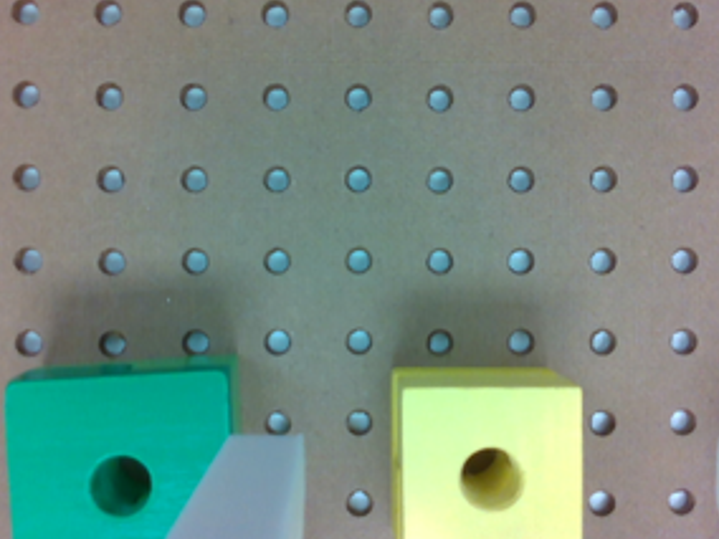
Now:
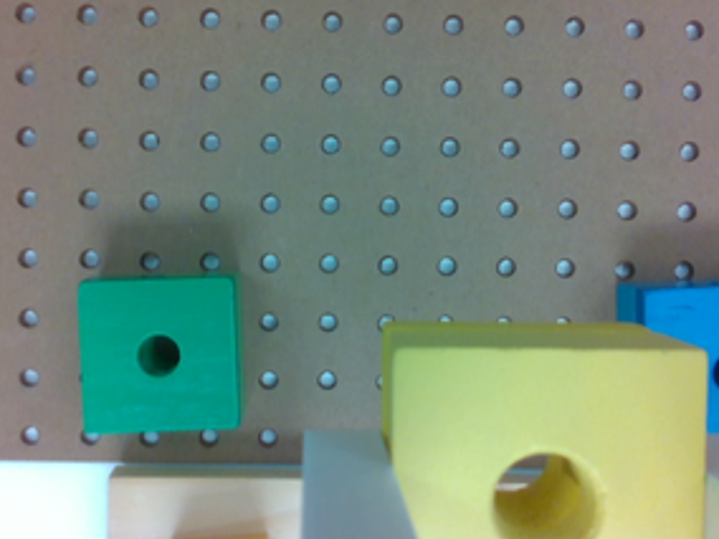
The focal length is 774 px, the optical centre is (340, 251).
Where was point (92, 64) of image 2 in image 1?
[32, 78]
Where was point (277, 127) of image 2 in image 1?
[285, 158]
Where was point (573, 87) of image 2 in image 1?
[685, 95]
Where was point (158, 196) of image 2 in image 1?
[123, 254]
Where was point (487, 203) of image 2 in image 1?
[573, 255]
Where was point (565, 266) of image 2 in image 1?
[682, 339]
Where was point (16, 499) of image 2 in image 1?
out of view
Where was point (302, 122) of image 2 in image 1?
[319, 150]
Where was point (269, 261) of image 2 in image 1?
[277, 340]
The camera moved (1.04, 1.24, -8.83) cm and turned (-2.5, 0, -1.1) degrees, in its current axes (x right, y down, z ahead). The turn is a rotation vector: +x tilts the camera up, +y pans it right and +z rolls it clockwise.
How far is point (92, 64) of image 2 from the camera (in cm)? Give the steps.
Same point in image 1: (32, 78)
Lens distortion: small
Corrected for the turn = (32, 78) rotated by (2.5, 0, 1.1) degrees = (32, 36)
Disparity in x = 32 - 92 = -60 px
Pixels from centre = 32 - 340 = -308 px
Depth = (focal length * move right - pixels from centre * move ahead) / disparity = (774 * 1.04 - (-308) * (-8.83)) / (-60) = (804.96 - 2719.64) / (-60) = -1914.68 / (-60) = 31.9 cm
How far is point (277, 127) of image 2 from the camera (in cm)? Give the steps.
Same point in image 1: (285, 158)
Lens distortion: small
Corrected for the turn = (285, 158) rotated by (2.5, 0, 1.1) degrees = (287, 122)
Disparity in x = 287 - 277 = 10 px
Pixels from centre = 287 - 340 = -53 px
Depth = (focal length * move right - pixels from centre * move ahead) / disparity = (774 * 1.04 - (-53) * (-8.83)) / 10 = (804.96 - 467.99) / 10 = 336.97 / 10 = 33.7 cm
